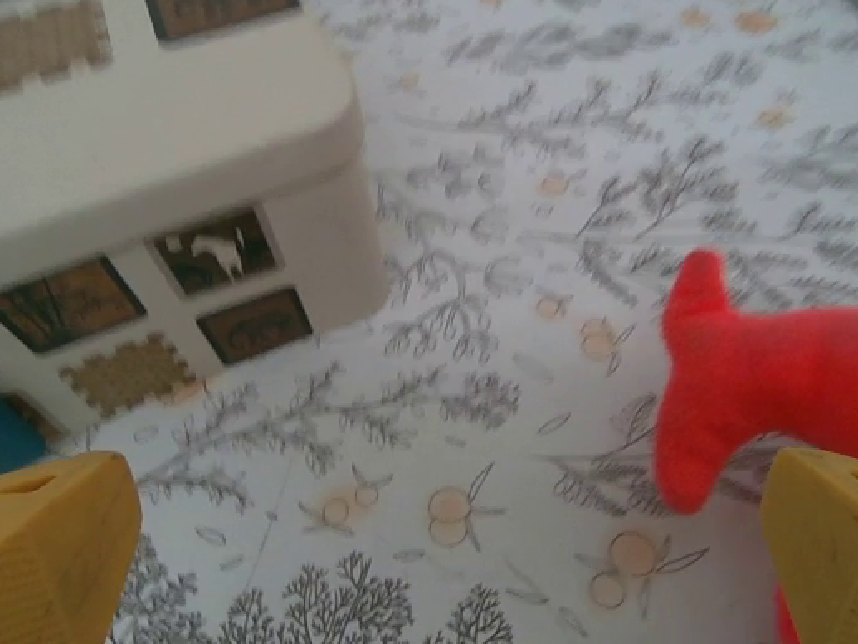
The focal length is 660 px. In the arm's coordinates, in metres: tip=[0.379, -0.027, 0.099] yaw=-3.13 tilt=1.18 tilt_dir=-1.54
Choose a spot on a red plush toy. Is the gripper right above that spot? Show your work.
Red plush toy: at (810, 380)
Spot straight below the gripper: (474, 616)
Offset right in the picture ≈ 0.077 m
Offset up in the picture ≈ 0.036 m
Picture right, in the arm's axes = (cos(yaw), sin(yaw)) = (cos(-3.13), sin(-3.13)) = (-1.000, -0.012)
Picture up, in the arm's axes = (-sin(yaw), cos(yaw)) = (0.012, -1.000)
Move = offset right × picture right + offset up × picture up = 0.077 × (-1.000, -0.012) + 0.036 × (0.012, -1.000) = (-0.077, -0.037) m
Goal = tip + move = (0.379, -0.027) + (-0.077, -0.037) = (0.302, -0.064) m
Length of the move = √((-0.077)² + (-0.037)²) = 0.085 m
Lined up (within 0.02 m)? 0.085 ≥ 0.02, so no
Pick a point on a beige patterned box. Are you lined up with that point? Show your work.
Beige patterned box: at (131, 131)
Spot straight below the gripper: (474, 616)
Offset right in the picture ≈ -0.073 m
Offset up in the picture ≈ 0.083 m
Picture right, in the arm's axes = (cos(yaw), sin(yaw)) = (cos(-3.13), sin(-3.13)) = (-1.000, -0.012)
Picture up, in the arm's axes = (-sin(yaw), cos(yaw)) = (0.012, -1.000)
Move = offset right × picture right + offset up × picture up = -0.073 × (-1.000, -0.012) + 0.083 × (0.012, -1.000) = (0.074, -0.082) m
Goal = tip + move = (0.379, -0.027) + (0.074, -0.082) = (0.453, -0.109) m
Length of the move = √(0.074² + (-0.082)²) = 0.110 m
Lined up (within 0.02 m)? 0.110 ≥ 0.02, so no
